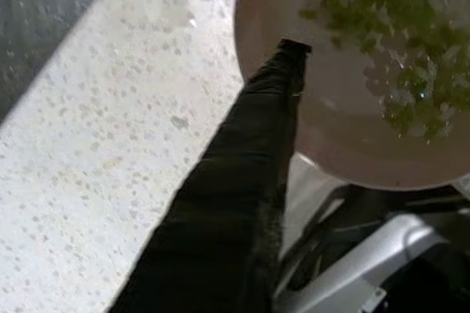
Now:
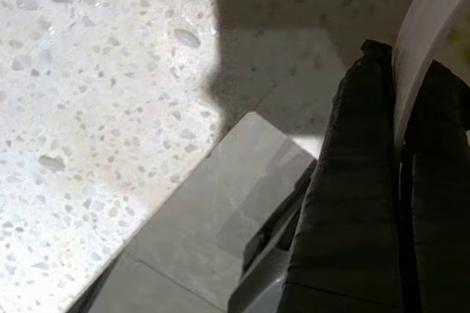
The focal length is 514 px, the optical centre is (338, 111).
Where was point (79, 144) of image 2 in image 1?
[203, 106]
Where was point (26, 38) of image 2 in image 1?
[175, 26]
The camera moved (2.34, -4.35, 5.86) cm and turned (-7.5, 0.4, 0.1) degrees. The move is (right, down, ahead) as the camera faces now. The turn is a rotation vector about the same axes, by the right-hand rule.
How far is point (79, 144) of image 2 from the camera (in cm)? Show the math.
In image 1: (203, 106)
Lens distortion: small
With the camera's turn undone = (203, 106) rotated by (7.5, -0.4, -0.1) degrees = (198, 38)
Parallax in x = 198 - 79 = 119 px
Pixels from centre = 198 - 338 = -140 px
Depth = (focal length * move right - pixels from centre * move ahead) / parallax = (514 * 2.34 - (-140) * 5.86) / 119 = (1202.76 - (-820.4)) / 119 = 2023.16 / 119 = 17.0 cm
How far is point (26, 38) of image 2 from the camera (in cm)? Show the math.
In image 1: (175, 26)
Lens distortion: small
With the camera's turn undone = (175, 26) rotated by (7.5, -0.4, -0.1) degrees = (166, -45)
Parallax in x = 166 - 26 = 140 px
Pixels from centre = 166 - 338 = -172 px
Depth = (focal length * move right - pixels from centre * move ahead) / parallax = (514 * 2.34 - (-172) * 5.86) / 140 = (1202.76 - (-1007.92)) / 140 = 2210.68 / 140 = 15.8 cm
